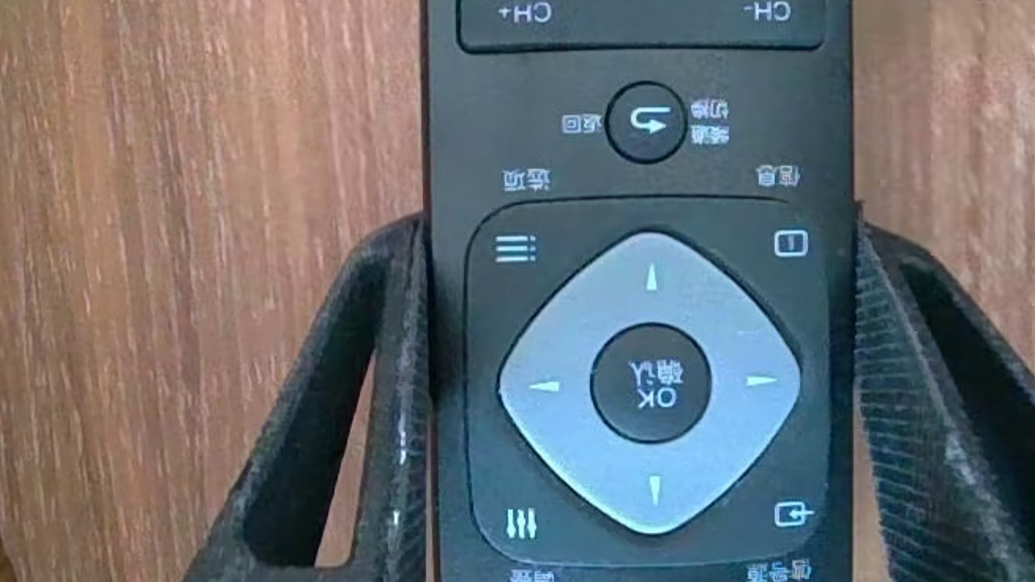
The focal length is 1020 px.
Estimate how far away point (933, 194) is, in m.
0.153
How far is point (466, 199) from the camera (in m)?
0.113
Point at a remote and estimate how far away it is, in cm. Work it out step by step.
Position in the image: (642, 16)
Edges: (430, 269), (850, 266)
Size in the image = sqrt((850 - 430)^2 + (269 - 266)^2) = 420 px
Real size ≈ 4.8 cm
Distance = focal length * real size / size in the image = 1020 * 4.8 / 420 = 11.7 cm
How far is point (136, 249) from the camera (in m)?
0.158
